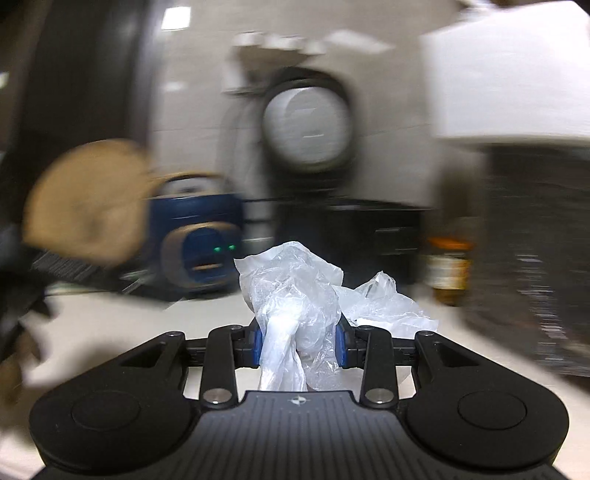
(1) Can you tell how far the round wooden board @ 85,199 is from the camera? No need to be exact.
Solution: ~0.48m.
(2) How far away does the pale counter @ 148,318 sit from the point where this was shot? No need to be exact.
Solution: ~0.38m.
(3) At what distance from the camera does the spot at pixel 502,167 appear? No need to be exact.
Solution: ~0.26m.
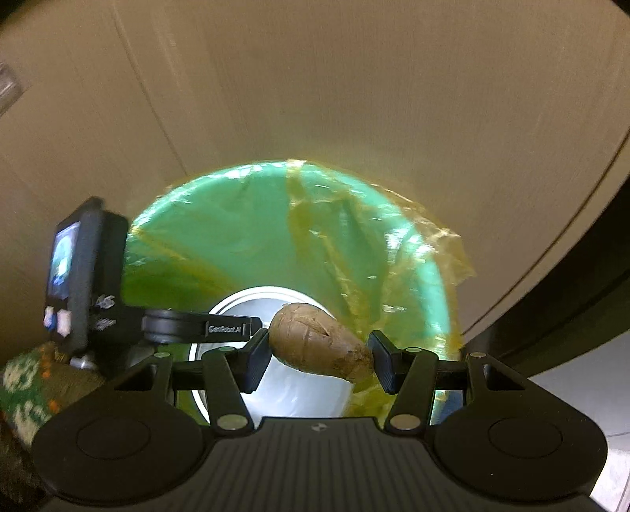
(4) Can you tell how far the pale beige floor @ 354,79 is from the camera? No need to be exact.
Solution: ~0.19m.
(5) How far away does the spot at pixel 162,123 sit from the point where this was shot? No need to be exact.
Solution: ~0.24m.
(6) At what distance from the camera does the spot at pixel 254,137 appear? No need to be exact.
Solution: ~0.28m.
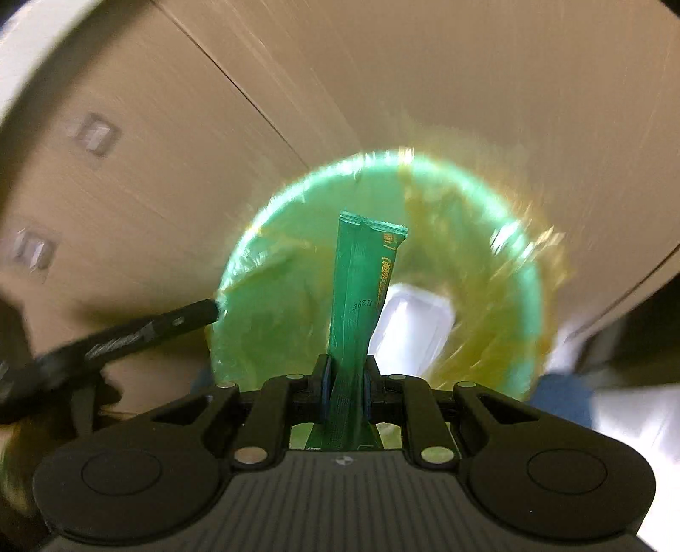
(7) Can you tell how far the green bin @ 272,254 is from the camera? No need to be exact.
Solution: ~0.34m.
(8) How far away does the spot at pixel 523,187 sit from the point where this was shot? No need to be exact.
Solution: ~0.24m.
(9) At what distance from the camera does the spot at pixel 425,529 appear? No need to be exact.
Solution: ~0.04m.
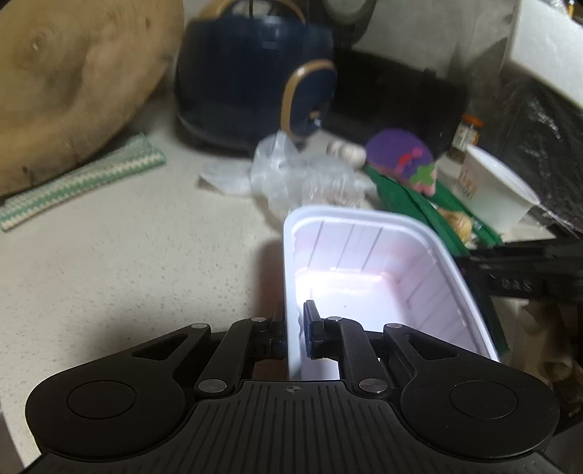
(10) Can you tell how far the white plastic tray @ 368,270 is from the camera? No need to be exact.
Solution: ~0.21m.
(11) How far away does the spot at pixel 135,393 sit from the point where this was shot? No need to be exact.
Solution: ~0.05m.
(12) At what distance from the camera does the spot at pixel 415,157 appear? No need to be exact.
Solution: ~0.32m.
